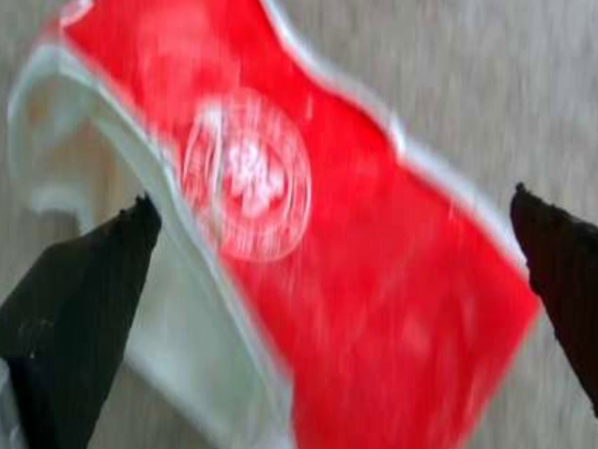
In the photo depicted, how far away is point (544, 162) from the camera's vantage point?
17.2cm

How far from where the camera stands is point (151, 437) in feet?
0.434

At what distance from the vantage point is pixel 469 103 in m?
0.169

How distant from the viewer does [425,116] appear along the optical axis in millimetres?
164

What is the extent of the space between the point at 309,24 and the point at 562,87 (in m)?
0.106

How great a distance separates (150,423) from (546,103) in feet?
0.551

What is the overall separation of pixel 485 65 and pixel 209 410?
5.42 inches

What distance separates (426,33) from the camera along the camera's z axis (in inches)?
6.72

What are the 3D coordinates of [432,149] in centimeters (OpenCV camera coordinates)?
(4.8, -2.0, 16.2)

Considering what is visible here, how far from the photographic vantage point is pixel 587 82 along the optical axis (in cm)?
18.5

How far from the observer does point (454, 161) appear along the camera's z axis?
6.44 inches

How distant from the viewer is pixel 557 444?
0.150 metres

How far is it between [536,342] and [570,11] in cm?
10.9

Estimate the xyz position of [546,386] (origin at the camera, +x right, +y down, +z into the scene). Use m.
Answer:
(0.085, 0.041, 0.154)

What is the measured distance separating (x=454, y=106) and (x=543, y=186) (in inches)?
1.60

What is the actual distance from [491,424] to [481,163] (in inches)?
2.69

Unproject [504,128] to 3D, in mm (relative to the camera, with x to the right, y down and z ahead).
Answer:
(78, -28, 170)

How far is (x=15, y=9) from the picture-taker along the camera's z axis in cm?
14.1
